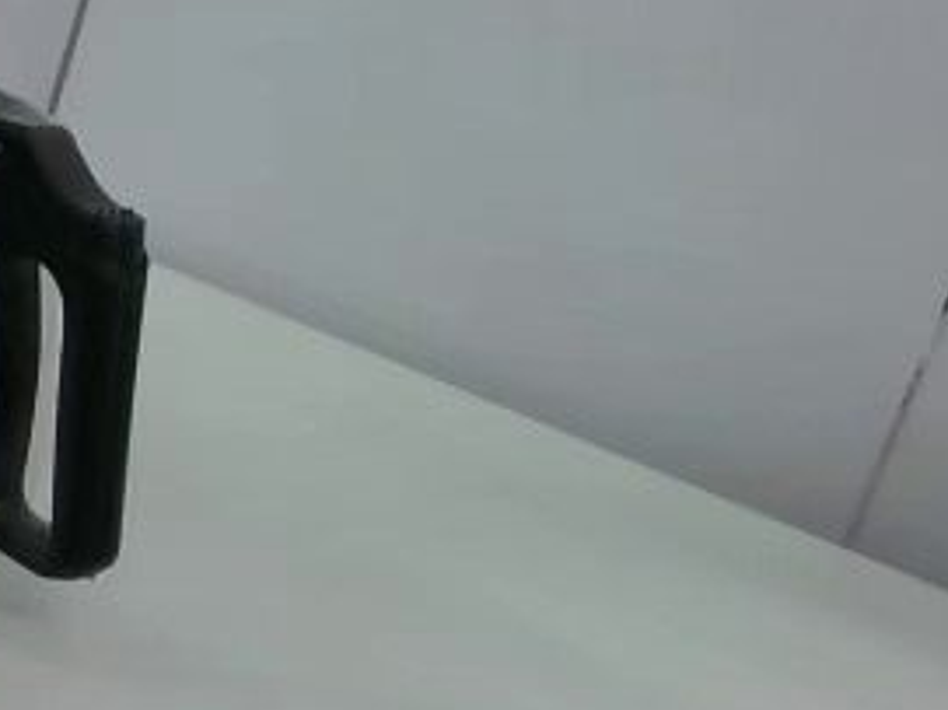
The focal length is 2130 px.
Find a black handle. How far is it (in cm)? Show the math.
Position in the image: (43, 211)
Endpoints: (49, 578), (61, 127)
Size in pixels = √((61 - 49)² + (578 - 127)²) = 451 px
True size ≈ 10.8 cm
Depth = focal length × true size / size in pixels = 2130 × 10.8 / 451 = 51.0 cm
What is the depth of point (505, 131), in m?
0.88
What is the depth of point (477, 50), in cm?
87.8
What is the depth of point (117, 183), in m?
0.93
